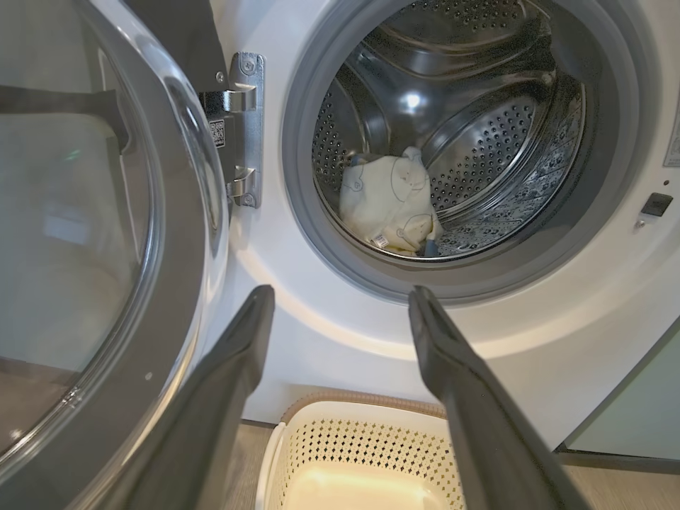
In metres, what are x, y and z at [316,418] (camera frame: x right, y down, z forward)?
(-0.033, 0.231, 0.489)

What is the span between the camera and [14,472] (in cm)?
19.9

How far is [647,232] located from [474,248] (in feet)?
0.60

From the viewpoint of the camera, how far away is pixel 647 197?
0.33 meters

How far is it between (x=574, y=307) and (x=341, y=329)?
0.914 ft

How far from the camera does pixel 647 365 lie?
0.43m

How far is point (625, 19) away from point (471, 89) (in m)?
0.34

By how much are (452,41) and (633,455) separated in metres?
0.74

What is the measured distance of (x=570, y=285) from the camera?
38.8 cm

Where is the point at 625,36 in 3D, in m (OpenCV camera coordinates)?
(0.225, -0.173, 0.255)

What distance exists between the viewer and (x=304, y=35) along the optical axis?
276 millimetres

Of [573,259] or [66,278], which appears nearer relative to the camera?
[66,278]

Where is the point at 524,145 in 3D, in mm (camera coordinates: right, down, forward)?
(341, -202, 626)

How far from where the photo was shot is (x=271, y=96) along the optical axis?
1.000 ft

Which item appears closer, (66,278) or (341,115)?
(66,278)

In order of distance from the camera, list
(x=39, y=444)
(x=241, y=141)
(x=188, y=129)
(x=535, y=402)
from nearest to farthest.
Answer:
(x=188, y=129)
(x=39, y=444)
(x=241, y=141)
(x=535, y=402)

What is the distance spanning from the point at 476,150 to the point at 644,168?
34.8cm

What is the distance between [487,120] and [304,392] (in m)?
0.55

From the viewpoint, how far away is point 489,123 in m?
0.61

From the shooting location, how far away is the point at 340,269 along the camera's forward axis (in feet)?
1.32

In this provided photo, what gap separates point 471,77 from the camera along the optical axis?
0.57 meters

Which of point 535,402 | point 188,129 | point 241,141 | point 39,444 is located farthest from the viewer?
point 535,402

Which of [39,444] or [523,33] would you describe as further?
[523,33]
